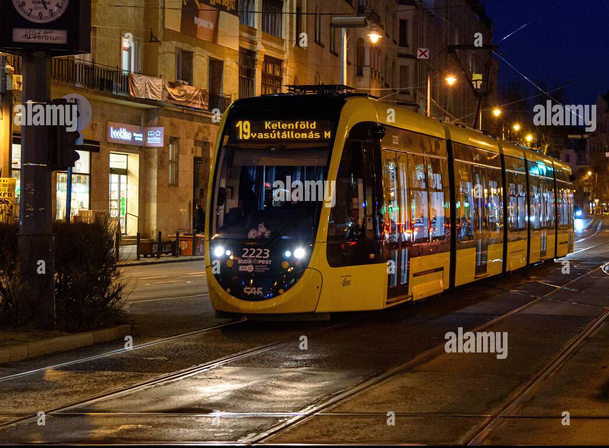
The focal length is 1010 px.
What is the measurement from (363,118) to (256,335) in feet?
12.3

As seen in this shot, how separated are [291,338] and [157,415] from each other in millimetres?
5384

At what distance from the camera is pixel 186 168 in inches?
1715

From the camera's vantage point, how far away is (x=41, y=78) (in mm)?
13473

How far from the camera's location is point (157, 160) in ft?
135

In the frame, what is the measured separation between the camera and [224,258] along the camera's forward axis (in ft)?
47.8

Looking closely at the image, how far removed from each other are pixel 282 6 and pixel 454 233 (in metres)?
33.3

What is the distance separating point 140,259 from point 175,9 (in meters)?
11.6

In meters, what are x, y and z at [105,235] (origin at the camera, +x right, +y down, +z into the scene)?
(-2.78, 0.16, 14.00)

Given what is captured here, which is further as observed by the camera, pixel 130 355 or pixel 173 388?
pixel 130 355

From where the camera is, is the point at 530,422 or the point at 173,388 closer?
the point at 530,422

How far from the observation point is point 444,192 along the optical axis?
62.9 feet

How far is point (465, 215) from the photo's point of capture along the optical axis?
20.4 metres

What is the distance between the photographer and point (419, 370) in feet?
37.1

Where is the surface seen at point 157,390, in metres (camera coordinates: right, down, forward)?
(-1.44, 1.64, 9.89)

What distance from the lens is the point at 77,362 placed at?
11.6m

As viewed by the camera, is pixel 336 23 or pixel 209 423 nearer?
pixel 209 423

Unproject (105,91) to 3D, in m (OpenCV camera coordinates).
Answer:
(-7.28, -4.87, 36.82)

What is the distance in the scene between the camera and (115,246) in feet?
46.7

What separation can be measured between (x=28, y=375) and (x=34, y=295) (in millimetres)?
2449
